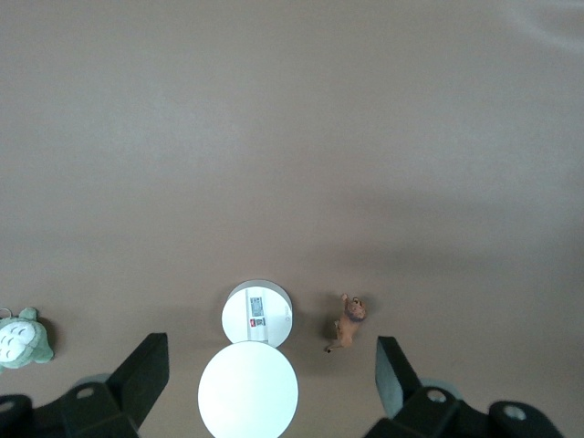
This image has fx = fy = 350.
The grey-green plush at [20, 338] appears at a camera distance of 22.2 inches.
Along the camera's viewing axis, the lion at [347, 321] is 22.4 inches out.
The distance between the lens and the point at [484, 280] is 24.5 inches.
Judging by eye, the point at [78, 55] is 21.3 inches from the camera.
